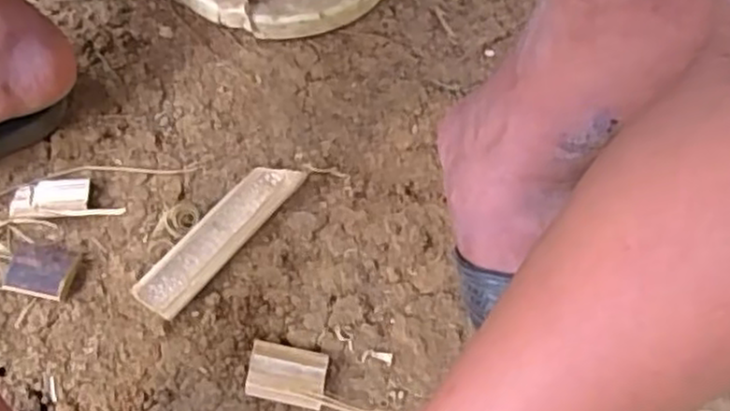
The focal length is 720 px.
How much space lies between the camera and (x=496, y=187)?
0.44 m

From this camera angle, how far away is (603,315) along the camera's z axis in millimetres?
245

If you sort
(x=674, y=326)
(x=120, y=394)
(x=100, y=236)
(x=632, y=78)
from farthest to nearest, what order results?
(x=100, y=236)
(x=120, y=394)
(x=632, y=78)
(x=674, y=326)

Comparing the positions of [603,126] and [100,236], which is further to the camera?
[100,236]

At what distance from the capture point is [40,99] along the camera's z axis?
489 millimetres

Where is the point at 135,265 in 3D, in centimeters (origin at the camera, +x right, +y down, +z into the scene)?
(-16.3, 4.3, 48.8)

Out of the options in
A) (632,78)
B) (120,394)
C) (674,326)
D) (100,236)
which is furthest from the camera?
(100,236)

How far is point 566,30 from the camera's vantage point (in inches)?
14.85

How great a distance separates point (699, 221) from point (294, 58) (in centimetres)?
41.9

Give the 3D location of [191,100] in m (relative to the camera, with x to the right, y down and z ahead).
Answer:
(-0.140, -0.082, 0.569)

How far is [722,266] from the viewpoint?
0.740ft

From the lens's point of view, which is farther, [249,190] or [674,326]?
[249,190]

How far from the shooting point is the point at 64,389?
1.428 feet

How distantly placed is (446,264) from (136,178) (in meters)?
0.23

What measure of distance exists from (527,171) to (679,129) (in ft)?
0.61

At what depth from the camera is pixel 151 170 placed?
532mm

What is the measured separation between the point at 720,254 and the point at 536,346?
6.4 centimetres

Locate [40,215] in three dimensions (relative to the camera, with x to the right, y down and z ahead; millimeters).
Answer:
(-236, 7, 497)

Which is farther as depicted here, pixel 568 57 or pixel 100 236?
pixel 100 236

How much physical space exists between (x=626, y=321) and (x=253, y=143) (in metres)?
0.36

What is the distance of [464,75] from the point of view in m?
0.61

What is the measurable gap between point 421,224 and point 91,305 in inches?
9.40

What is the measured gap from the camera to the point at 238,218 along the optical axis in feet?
1.65
